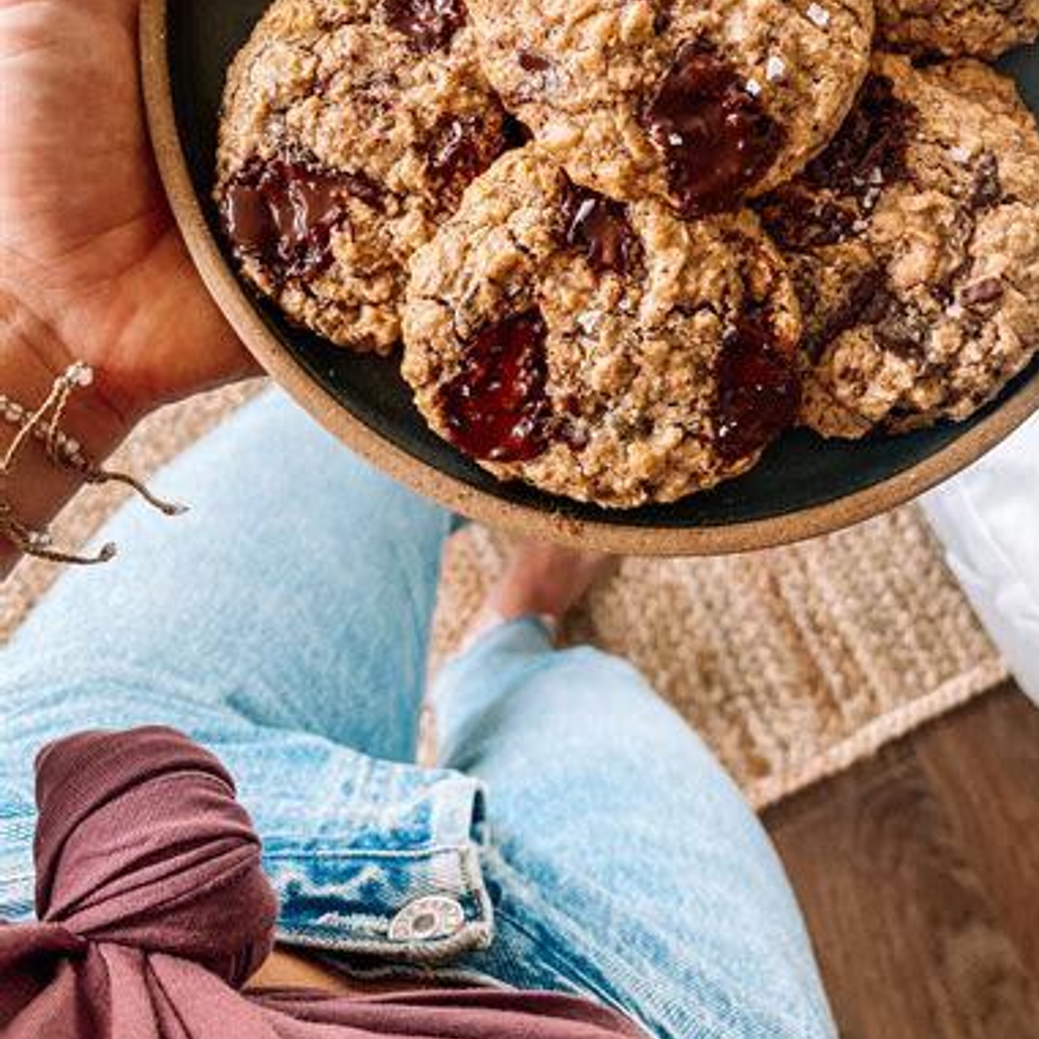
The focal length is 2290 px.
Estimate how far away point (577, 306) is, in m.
0.454
